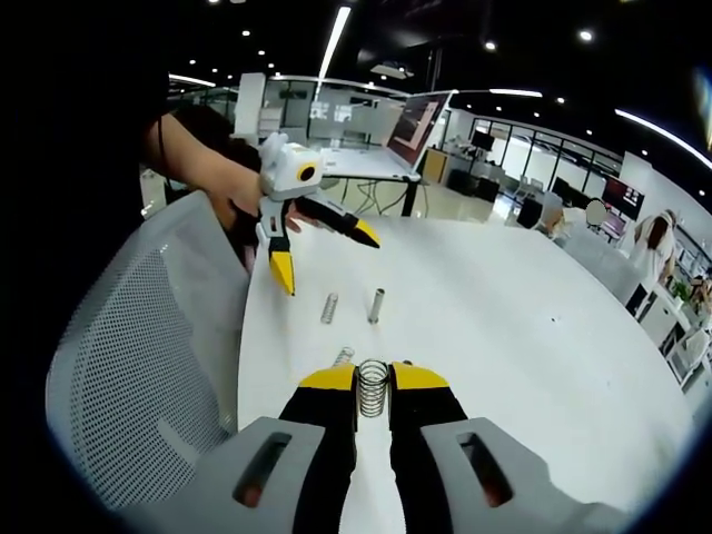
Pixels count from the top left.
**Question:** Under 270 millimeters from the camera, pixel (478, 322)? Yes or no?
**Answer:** No

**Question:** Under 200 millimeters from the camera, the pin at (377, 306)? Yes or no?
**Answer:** No

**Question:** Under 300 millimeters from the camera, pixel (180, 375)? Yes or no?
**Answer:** Yes

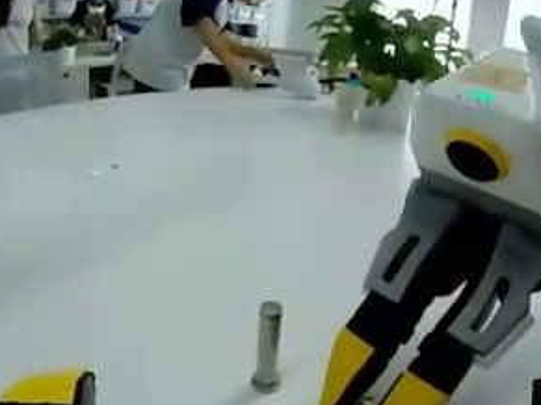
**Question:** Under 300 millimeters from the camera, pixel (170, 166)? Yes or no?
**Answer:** No

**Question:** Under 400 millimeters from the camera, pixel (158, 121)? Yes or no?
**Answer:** No

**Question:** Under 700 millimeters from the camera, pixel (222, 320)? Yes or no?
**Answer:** Yes

